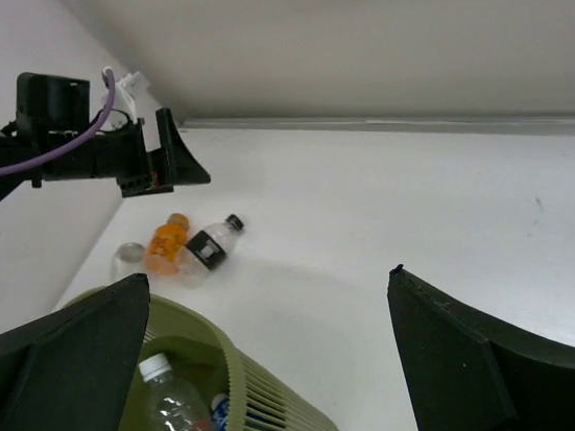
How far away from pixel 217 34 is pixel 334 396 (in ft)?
2.172

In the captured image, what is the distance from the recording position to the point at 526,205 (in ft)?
1.818

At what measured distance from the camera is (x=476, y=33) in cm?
57.0

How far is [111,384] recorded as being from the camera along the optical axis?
113 mm

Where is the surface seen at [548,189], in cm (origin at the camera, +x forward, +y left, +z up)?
(55.3, -35.0, 3.5)

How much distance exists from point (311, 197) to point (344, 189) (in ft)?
0.199

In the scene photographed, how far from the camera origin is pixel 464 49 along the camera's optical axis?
0.597m

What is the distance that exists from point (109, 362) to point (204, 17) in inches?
30.47

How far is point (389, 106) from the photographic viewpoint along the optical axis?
2.482 feet

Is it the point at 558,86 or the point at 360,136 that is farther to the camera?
the point at 360,136

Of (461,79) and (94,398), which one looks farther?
(461,79)

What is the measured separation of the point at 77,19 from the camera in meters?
0.873

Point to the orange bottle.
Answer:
(166, 242)

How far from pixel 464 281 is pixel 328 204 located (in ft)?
0.836

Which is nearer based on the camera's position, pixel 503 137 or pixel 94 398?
pixel 94 398

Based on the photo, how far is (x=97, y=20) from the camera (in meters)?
0.889

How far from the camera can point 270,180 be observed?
31.18 inches

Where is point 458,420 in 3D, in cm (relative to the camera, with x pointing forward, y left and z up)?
(8.9, -3.7, -4.5)

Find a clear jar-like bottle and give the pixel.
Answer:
[129,257]
